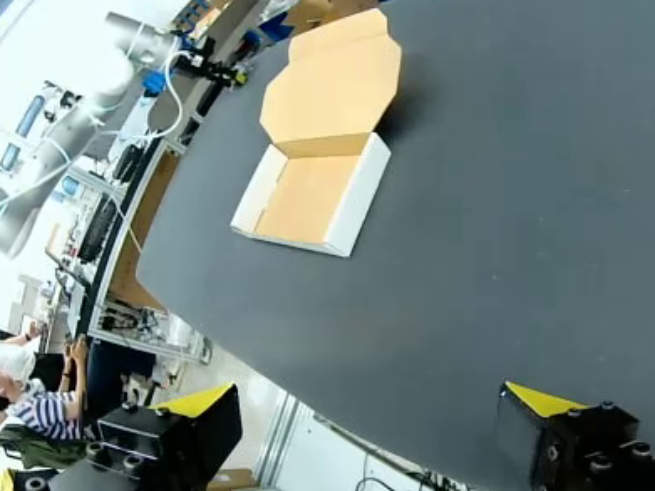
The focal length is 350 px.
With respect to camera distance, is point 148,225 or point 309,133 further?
point 148,225

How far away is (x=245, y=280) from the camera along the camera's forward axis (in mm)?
491

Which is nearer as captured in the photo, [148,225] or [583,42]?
[583,42]

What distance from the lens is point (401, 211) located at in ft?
1.20

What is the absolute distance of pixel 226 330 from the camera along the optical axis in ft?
1.57

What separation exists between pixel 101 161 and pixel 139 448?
3218 millimetres

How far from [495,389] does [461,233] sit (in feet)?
0.47

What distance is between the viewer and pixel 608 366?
0.18m

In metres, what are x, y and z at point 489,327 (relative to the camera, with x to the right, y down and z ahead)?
(0.132, 0.066, 0.260)

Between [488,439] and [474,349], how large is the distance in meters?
0.08

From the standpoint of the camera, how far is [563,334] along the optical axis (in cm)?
21.8

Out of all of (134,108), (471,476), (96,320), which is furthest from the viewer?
(134,108)

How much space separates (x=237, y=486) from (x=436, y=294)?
1281 mm

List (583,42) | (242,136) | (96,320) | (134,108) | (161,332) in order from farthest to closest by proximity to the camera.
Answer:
(134,108) > (161,332) > (96,320) > (242,136) > (583,42)

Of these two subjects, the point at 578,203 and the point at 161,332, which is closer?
the point at 578,203

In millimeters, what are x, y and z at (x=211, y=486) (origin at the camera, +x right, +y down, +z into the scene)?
(-461, 871, 1033)

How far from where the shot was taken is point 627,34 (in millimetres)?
252

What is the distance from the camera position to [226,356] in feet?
5.38

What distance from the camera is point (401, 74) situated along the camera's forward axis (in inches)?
18.27

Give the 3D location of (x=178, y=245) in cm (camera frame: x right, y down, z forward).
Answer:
(-31.4, -0.4, 69.5)

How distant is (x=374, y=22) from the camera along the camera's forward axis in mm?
389

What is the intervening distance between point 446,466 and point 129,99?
10.770 ft

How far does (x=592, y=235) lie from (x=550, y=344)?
98 mm
